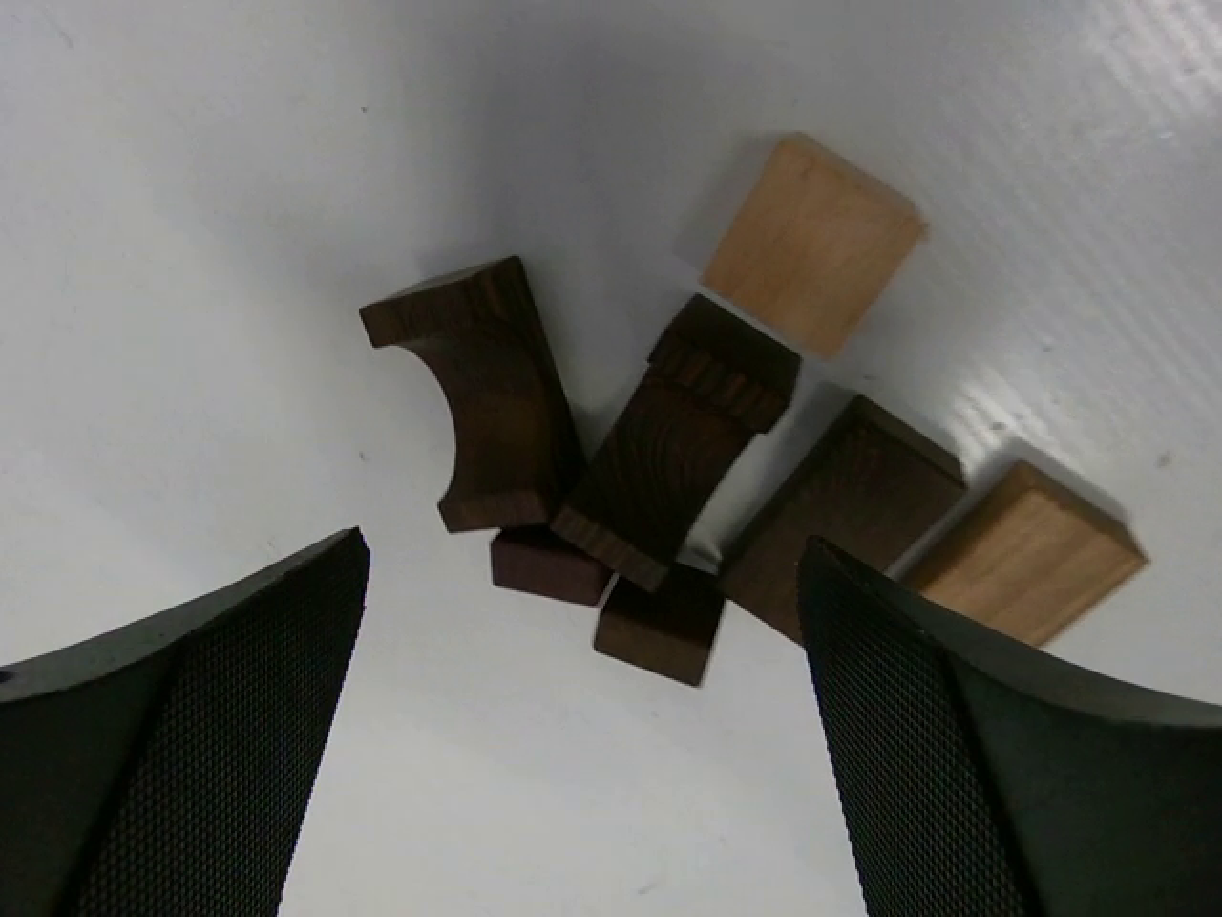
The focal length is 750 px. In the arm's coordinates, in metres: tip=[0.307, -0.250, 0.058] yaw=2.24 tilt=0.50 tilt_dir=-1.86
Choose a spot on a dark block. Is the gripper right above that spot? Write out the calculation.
Dark block: pixel (663, 631)
Spot straight below the gripper: (617, 491)
Offset right in the image ≈ 0.012 m
Offset up in the image ≈ -0.038 m
Image right, in the arm's axes = (cos(yaw), sin(yaw)) = (cos(2.24), sin(2.24)) = (-0.620, 0.784)
Image up, in the arm's axes = (-sin(yaw), cos(yaw)) = (-0.784, -0.620)
Move = offset right * image right + offset up * image up = 0.012 * (-0.620, 0.784) + (-0.038) * (-0.784, -0.620) = (0.022, 0.033) m
New position = tip + move = (0.307, -0.250) + (0.022, 0.033) = (0.329, -0.217) m
Distance to move = sqrt(0.022^2 + 0.033^2) = 0.040 m
Lined up (within 0.02 m)? 0.040 >= 0.02, so no
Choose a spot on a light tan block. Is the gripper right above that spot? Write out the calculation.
Light tan block: pixel (821, 234)
Spot straight below the gripper: (617, 491)
Offset right in the image ≈ 0.037 m
Offset up in the image ≈ 0.060 m
Image right, in the arm's axes = (cos(yaw), sin(yaw)) = (cos(2.24), sin(2.24)) = (-0.620, 0.784)
Image up, in the arm's axes = (-sin(yaw), cos(yaw)) = (-0.784, -0.620)
Move = offset right * image right + offset up * image up = 0.037 * (-0.620, 0.784) + 0.060 * (-0.784, -0.620) = (-0.070, -0.008) m
New position = tip + move = (0.307, -0.250) + (-0.070, -0.008) = (0.237, -0.258) m
Distance to move = sqrt((-0.070)^2 + (-0.008)^2) = 0.070 m
Lined up (within 0.02 m)? 0.070 >= 0.02, so no
